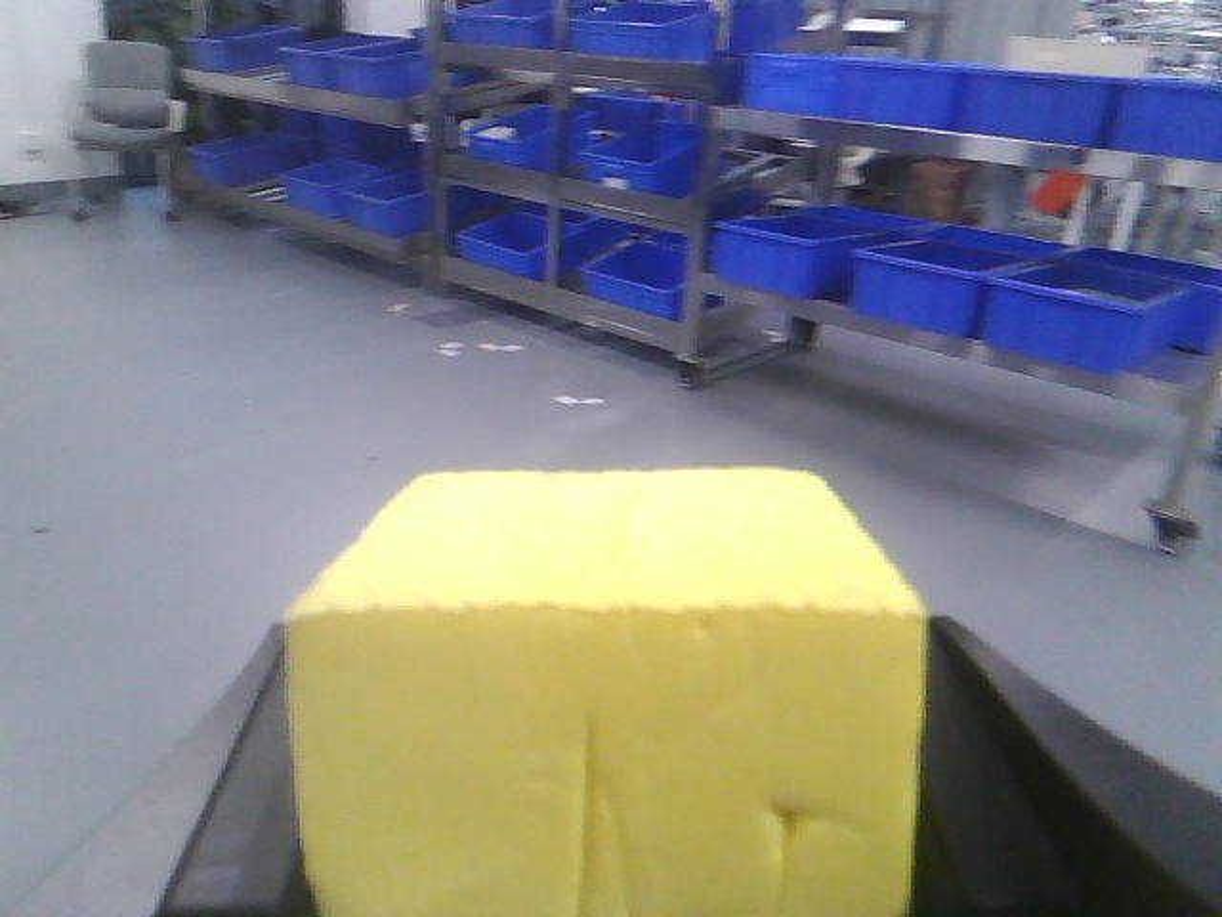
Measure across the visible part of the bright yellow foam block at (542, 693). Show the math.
True size ≈ 5.5 cm
Edges: (291, 693), (923, 693)
Size in pixels = 923 - 291 = 632 px
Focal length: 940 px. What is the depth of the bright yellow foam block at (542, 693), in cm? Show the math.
Distance = focal length * true size / size in pixels = 940 * 5.5 / 632 = 8.2 cm
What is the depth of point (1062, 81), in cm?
191.9
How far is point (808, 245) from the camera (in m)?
2.185
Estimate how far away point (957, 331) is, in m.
2.003
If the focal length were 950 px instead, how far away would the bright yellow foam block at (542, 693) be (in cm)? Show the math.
Distance = focal length * true size / size in pixels = 950 * 5.5 / 632 = 8.3 cm
